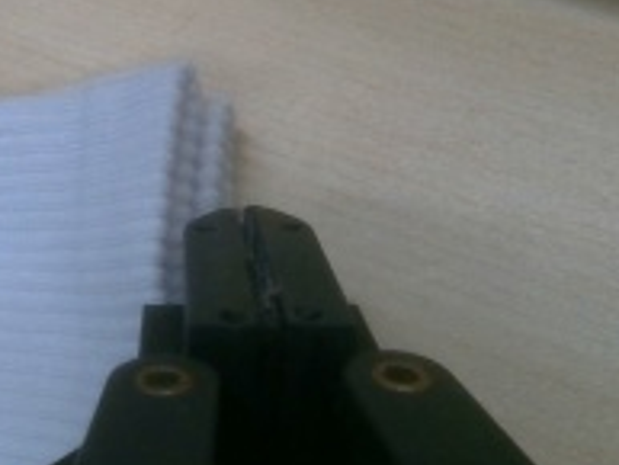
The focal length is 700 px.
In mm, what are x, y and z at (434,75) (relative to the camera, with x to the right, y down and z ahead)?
(21, -28, 127)

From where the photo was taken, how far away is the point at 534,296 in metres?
0.121

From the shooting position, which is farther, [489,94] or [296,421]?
[489,94]

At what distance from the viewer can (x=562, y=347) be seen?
0.394 feet

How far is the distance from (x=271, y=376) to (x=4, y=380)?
44 mm

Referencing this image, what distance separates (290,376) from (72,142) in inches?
2.01

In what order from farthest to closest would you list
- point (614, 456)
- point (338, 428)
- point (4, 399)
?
point (614, 456)
point (4, 399)
point (338, 428)

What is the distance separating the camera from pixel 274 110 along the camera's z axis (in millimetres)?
128

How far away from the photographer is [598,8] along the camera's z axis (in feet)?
0.419

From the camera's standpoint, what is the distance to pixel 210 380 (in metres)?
0.065

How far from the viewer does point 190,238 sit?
86 mm

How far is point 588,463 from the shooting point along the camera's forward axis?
11.8 cm

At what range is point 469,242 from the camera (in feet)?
0.404

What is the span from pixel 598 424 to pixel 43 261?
3.49 inches

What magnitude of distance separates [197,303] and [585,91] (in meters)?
0.083

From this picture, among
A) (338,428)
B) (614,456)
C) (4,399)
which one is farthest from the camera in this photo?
(614,456)

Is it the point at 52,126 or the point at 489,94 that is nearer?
the point at 52,126

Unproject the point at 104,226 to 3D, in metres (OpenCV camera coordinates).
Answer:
(-0.029, -0.001, 0.095)

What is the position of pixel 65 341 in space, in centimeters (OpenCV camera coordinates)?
(-3.4, 1.5, 9.4)

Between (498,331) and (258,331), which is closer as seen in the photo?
(258,331)

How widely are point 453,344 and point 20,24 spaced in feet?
0.334

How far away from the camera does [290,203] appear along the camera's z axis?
12.5 centimetres
